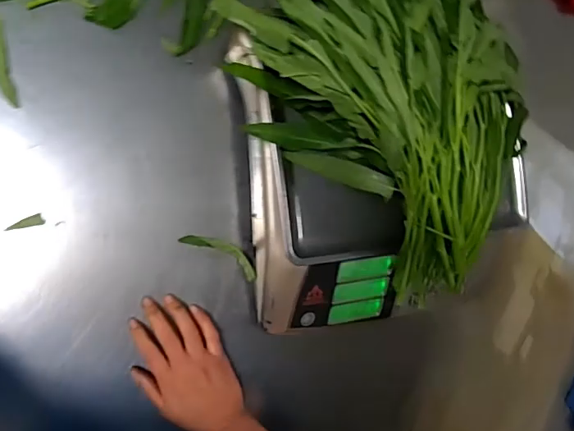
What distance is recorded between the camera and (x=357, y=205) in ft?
1.631

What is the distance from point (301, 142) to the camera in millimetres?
463

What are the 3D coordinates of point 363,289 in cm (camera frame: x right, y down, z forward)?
(8.9, 8.0, 57.1)

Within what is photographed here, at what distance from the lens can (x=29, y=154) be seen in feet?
1.611

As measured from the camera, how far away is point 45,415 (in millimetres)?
488

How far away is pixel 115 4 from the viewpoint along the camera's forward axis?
51.8 centimetres

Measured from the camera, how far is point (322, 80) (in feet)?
1.457

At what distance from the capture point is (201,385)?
20.18 inches

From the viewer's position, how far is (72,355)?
19.68 inches

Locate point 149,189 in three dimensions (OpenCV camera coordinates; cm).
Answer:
(-14.8, -2.9, 53.4)

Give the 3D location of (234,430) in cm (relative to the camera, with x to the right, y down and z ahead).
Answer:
(-4.6, 22.3, 49.5)

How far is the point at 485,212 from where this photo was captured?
49.4cm
